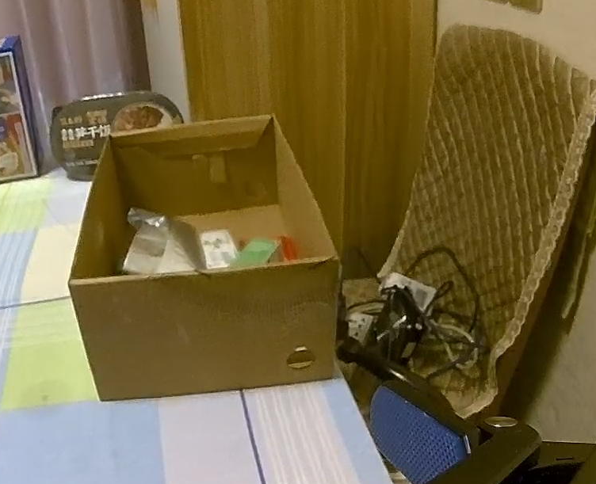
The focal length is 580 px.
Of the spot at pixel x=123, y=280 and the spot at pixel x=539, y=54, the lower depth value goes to the spot at pixel x=123, y=280.
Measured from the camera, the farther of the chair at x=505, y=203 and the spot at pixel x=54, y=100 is the spot at pixel x=54, y=100.
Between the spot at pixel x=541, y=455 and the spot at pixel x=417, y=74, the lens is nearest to the spot at pixel x=541, y=455.
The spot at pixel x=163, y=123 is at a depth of 868mm.
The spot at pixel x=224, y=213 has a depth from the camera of 781mm.
